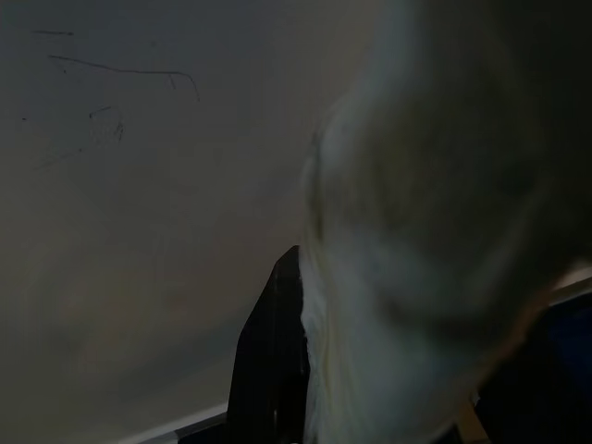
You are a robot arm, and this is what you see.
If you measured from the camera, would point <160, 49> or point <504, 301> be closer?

point <504, 301>

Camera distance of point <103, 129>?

22.7 centimeters

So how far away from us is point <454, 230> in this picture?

10.0 centimeters

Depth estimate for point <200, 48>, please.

20.6 centimeters

